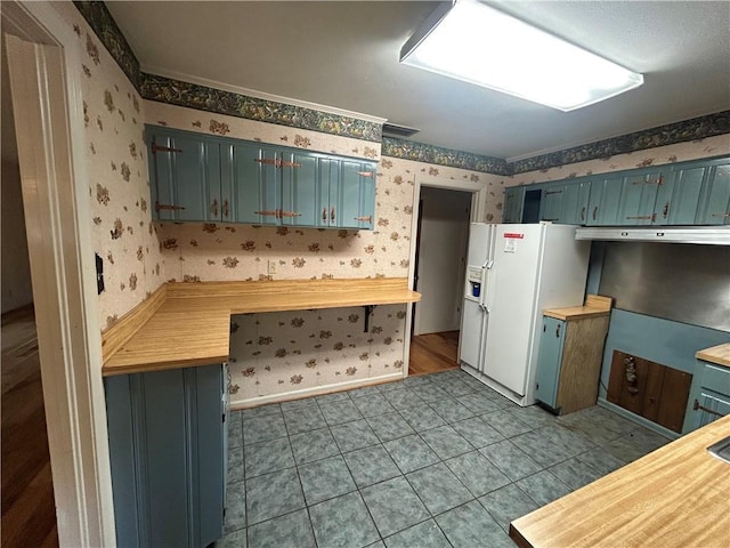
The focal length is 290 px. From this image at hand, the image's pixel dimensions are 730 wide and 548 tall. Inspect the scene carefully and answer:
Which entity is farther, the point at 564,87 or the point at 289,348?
the point at 289,348

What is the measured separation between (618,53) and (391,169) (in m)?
1.71

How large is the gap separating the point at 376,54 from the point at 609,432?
3259 mm

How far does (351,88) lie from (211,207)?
124 centimetres

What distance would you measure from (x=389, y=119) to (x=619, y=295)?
2613mm

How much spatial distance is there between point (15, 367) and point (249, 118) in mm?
3257

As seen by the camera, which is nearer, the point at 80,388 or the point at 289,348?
the point at 80,388

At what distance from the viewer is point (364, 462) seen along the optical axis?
195 centimetres

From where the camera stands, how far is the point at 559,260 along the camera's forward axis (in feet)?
8.54

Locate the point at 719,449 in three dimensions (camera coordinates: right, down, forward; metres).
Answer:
(1.15, 0.57, 0.94)

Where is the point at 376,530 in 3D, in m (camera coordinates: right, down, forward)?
(0.06, 1.33, 1.51)

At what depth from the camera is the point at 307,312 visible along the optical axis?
103 inches

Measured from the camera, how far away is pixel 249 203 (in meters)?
2.04

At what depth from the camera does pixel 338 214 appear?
2.30 metres

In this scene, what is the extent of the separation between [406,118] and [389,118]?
15 cm

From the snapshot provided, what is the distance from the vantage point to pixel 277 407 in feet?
8.30

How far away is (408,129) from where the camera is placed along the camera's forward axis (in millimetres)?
2596

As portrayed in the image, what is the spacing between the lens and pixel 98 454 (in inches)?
44.4

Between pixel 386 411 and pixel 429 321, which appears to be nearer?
pixel 386 411

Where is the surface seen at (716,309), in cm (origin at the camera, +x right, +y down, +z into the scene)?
(258, 26, 213)

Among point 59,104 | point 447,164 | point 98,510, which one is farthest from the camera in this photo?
point 447,164

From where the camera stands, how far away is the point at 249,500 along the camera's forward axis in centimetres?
165

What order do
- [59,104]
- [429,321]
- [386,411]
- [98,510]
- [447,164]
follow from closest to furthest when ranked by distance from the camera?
[59,104], [98,510], [386,411], [447,164], [429,321]
